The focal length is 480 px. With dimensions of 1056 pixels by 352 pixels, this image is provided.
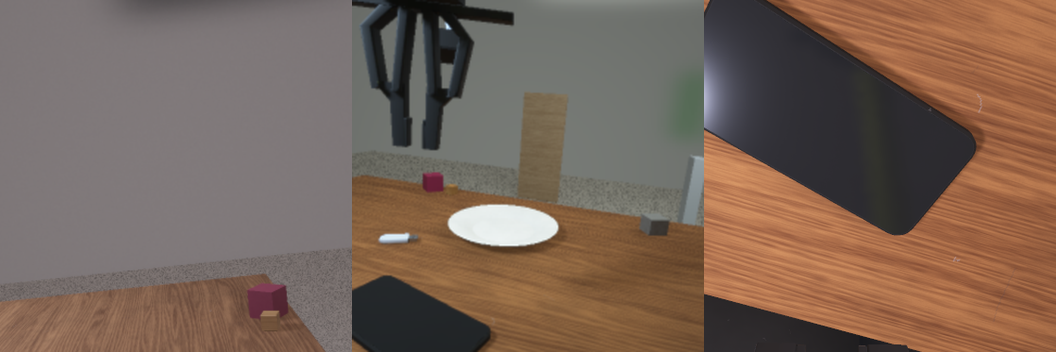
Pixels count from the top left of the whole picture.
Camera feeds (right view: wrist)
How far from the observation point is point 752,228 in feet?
0.92

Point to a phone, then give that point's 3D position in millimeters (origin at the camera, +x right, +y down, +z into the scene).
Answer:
(816, 112), at (-32, -32, 243)

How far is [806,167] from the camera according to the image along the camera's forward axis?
25.6 centimetres

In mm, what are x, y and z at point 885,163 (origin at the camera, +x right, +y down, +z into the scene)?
(3, -6, 257)

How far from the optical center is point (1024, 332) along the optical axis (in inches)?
12.72

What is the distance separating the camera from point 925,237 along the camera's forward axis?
28.8 centimetres

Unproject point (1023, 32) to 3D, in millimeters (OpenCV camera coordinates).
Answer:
(68, -68, 239)

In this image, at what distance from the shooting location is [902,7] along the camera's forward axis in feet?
0.76

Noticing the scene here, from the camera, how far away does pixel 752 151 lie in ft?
0.82

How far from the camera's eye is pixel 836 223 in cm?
28.2

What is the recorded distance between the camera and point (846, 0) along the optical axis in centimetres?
22.8
